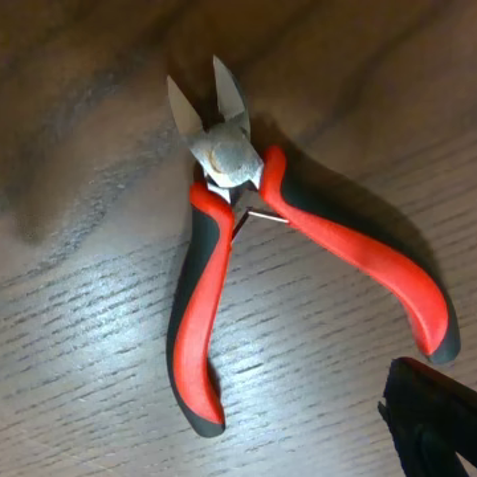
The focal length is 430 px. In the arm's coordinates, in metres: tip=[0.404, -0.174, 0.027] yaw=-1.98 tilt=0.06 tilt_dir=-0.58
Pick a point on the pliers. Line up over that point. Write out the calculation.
Pliers: at (211, 265)
Spot straight below the gripper: (174, 332)
Error right in the picture ≈ 0.010 m
Error up in the picture ≈ 0.021 m
Picture right, in the arm's axes = (cos(yaw), sin(yaw)) = (cos(-1.98), sin(-1.98)) = (-0.398, -0.917)
Picture up, in the arm's axes = (-sin(yaw), cos(yaw)) = (0.917, -0.398)
Move = error right × picture right + error up × picture up = 0.010 × (-0.398, -0.917) + 0.021 × (0.917, -0.398) = (0.015, -0.018) m
Target = tip + move = (0.404, -0.174) + (0.015, -0.018) = (0.419, -0.192) m
Length of the move = √(0.015² + (-0.018)²) = 0.023 m
Lined up before moving (within 0.02 m)? 0.023 ≥ 0.02, so no
